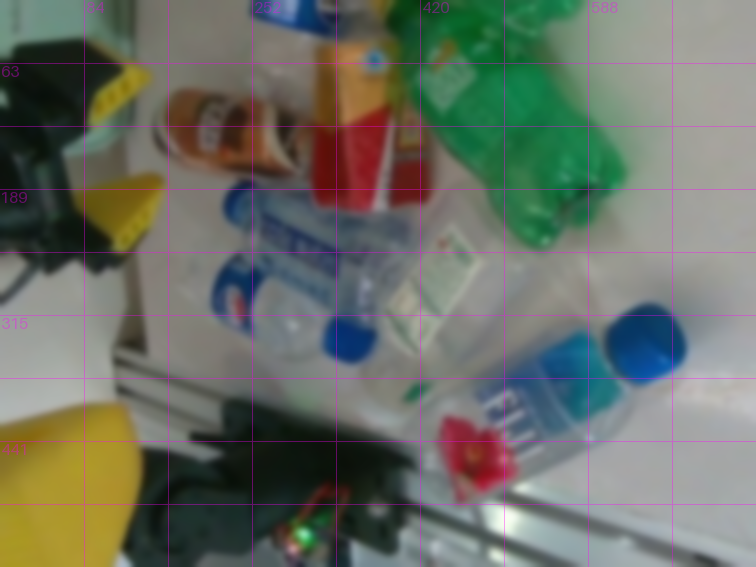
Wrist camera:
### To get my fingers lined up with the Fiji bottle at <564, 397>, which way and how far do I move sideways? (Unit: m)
0.038 meters to the right

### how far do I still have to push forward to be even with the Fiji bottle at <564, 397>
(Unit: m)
about 0.167 meters

